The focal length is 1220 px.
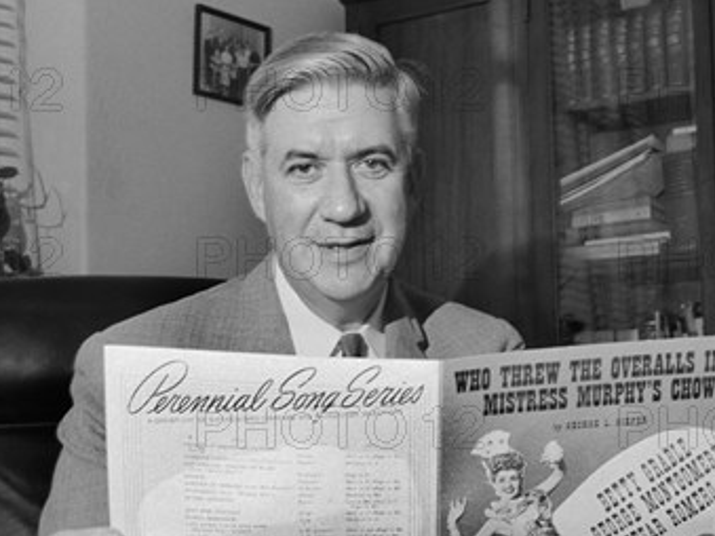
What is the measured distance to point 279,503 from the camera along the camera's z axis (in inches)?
31.9

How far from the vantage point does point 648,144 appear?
2508 millimetres

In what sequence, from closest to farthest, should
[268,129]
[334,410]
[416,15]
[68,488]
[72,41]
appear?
[334,410]
[68,488]
[268,129]
[72,41]
[416,15]

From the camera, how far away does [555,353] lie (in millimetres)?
831

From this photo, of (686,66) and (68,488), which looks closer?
(68,488)

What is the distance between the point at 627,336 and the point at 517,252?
0.29 metres

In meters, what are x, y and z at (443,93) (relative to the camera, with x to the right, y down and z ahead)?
(0.19, -0.38, 2.71)

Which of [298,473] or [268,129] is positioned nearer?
[298,473]

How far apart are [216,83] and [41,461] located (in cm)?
135

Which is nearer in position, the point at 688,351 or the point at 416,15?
the point at 688,351

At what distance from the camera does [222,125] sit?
2582 mm

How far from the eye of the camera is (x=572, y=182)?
2.57 meters

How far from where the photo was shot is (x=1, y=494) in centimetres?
133

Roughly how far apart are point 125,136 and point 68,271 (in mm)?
293

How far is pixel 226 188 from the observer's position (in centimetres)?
257

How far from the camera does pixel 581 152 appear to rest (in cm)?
258

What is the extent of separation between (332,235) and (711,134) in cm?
132

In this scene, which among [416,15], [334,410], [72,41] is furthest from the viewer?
[416,15]

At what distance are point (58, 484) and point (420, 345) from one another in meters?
0.43

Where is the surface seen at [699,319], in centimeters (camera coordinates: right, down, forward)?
(68, 10, 240)

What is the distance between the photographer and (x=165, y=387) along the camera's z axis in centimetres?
80

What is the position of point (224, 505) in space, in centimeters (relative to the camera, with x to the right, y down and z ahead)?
(-9, 16, 81)

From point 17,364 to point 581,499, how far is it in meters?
0.74
